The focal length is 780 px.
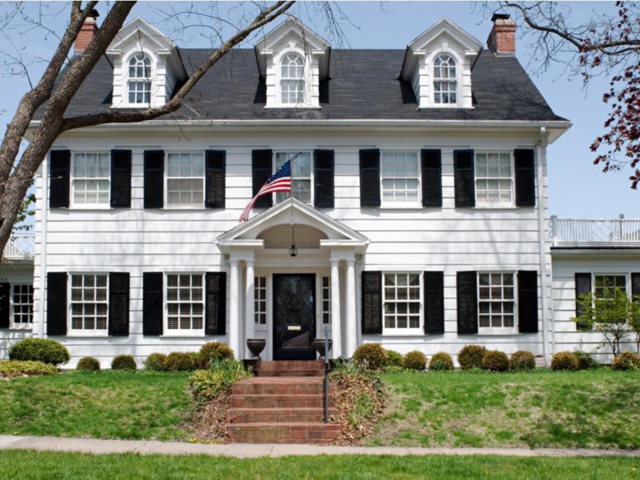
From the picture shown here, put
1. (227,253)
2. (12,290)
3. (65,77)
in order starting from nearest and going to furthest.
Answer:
1. (65,77)
2. (227,253)
3. (12,290)

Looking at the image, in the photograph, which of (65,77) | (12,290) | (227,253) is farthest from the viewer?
(12,290)

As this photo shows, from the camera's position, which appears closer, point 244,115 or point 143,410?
point 143,410

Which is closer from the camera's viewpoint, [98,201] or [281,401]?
[281,401]

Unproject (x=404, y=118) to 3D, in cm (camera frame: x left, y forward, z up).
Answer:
(-220, 2024, 315)

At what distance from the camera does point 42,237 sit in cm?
1993

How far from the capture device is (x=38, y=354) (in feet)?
60.8

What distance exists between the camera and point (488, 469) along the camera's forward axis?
9.74 metres

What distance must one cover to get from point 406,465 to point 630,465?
3014mm

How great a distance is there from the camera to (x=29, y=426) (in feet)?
41.3

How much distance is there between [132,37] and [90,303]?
23.0ft

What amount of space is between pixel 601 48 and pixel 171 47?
11.2 meters

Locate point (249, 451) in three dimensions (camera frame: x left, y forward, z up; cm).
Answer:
(102, 1140, -308)

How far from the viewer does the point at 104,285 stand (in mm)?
20086

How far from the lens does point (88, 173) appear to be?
20324 millimetres

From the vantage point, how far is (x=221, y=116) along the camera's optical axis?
20.3 m

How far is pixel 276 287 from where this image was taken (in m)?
20.1

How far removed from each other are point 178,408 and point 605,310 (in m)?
11.8

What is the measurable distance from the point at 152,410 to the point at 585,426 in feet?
24.2

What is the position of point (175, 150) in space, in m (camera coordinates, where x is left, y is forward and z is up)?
(3.73, 20.23, 2.32)

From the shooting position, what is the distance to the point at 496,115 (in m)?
20.4

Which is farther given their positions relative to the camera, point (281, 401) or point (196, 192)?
point (196, 192)

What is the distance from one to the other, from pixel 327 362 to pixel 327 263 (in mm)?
5399
